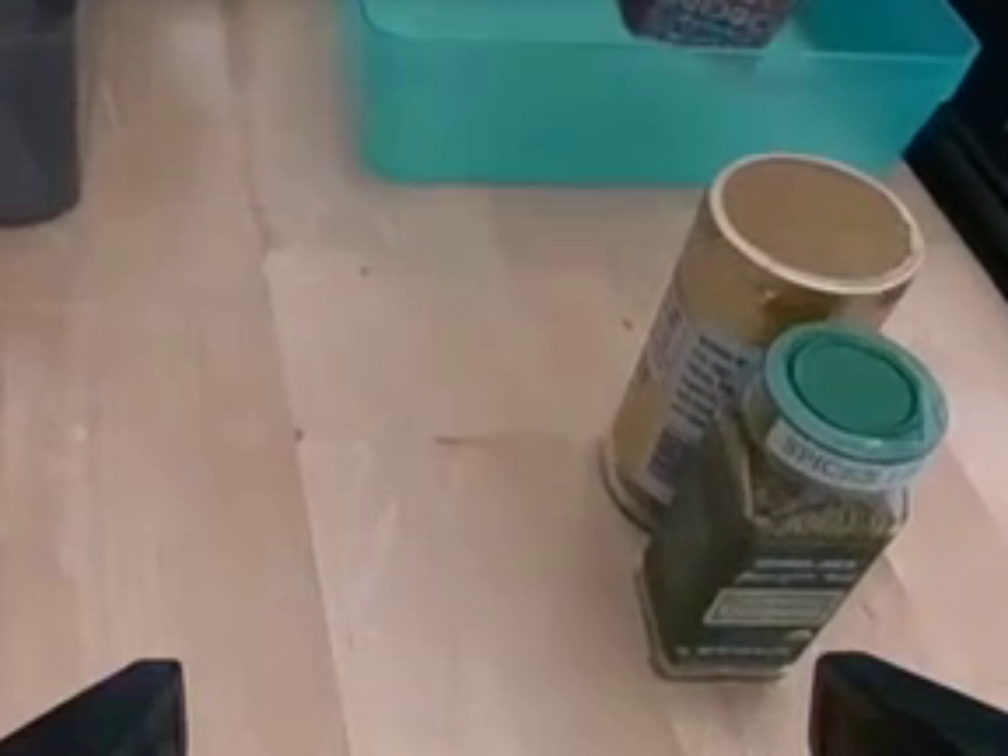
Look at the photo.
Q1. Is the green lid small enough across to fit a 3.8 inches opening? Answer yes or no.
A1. Yes.

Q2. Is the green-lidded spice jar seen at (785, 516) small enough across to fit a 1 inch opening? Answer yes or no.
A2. No.

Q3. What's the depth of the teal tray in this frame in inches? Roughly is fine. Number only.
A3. 17

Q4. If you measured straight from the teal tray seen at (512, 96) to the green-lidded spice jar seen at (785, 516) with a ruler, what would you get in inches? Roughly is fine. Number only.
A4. 9

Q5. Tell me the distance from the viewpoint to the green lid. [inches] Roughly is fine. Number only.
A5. 10

